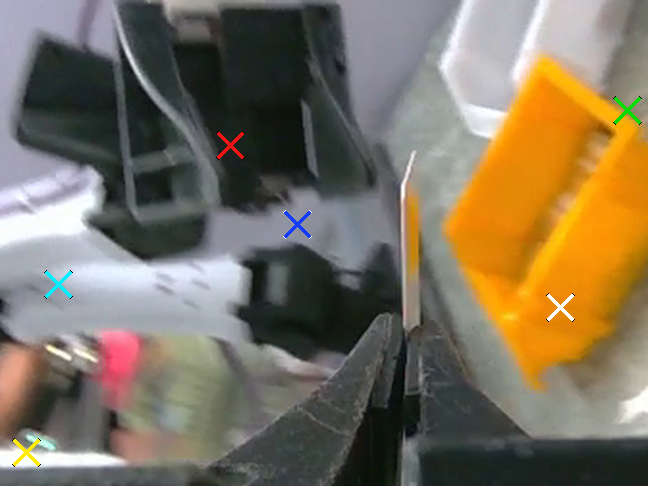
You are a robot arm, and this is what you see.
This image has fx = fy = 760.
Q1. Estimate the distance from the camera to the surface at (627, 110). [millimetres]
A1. 501

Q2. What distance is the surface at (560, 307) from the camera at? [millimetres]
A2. 440

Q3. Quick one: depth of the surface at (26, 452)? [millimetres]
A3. 1649

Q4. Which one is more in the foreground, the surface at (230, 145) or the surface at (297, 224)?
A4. surface at (230, 145)

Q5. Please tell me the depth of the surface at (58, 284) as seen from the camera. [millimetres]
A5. 640

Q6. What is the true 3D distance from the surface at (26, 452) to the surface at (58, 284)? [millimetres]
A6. 1151

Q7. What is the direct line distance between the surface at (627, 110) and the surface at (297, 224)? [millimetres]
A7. 563

